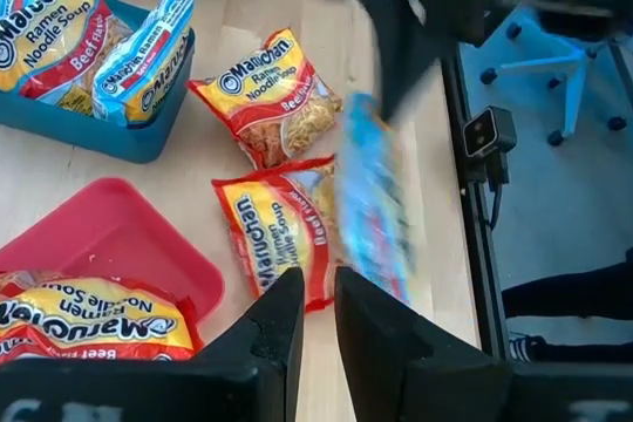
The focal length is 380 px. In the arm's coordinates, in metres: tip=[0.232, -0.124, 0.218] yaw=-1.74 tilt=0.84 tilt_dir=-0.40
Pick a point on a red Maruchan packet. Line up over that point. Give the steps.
Red Maruchan packet: at (55, 315)
Going straight down, the gripper lands at: (226, 358)
Gap right in the picture ≈ -0.103 m
Gap up in the picture ≈ 0.010 m
Picture right, in the arm's axes = (cos(yaw), sin(yaw)) = (cos(-1.74), sin(-1.74)) = (-0.168, -0.986)
Picture up, in the arm's axes = (-sin(yaw), cos(yaw)) = (0.986, -0.168)
Move = gap right · picture right + gap up · picture up = -0.103 · (-0.168, -0.986) + 0.010 · (0.986, -0.168) = (0.027, 0.100) m
New position = tip + move = (0.232, -0.124) + (0.027, 0.100) = (0.259, -0.024) m
Length of the move = √(0.027² + 0.100²) = 0.104 m
Lined up already (within 0.02 m)? 0.104 ≥ 0.02, so no
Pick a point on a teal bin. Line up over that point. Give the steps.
Teal bin: at (135, 144)
Going straight down, the gripper lands at: (226, 358)
Gap right in the picture ≈ -0.092 m
Gap up in the picture ≈ 0.164 m
Picture right, in the arm's axes = (cos(yaw), sin(yaw)) = (cos(-1.74), sin(-1.74)) = (-0.168, -0.986)
Picture up, in the arm's axes = (-sin(yaw), cos(yaw)) = (0.986, -0.168)
Move = gap right · picture right + gap up · picture up = -0.092 · (-0.168, -0.986) + 0.164 · (0.986, -0.168) = (0.177, 0.063) m
New position = tip + move = (0.232, -0.124) + (0.177, 0.063) = (0.409, -0.061) m
Length of the move = √(0.177² + 0.063²) = 0.188 m
Lined up already (within 0.02 m)? 0.188 ≥ 0.02, so no
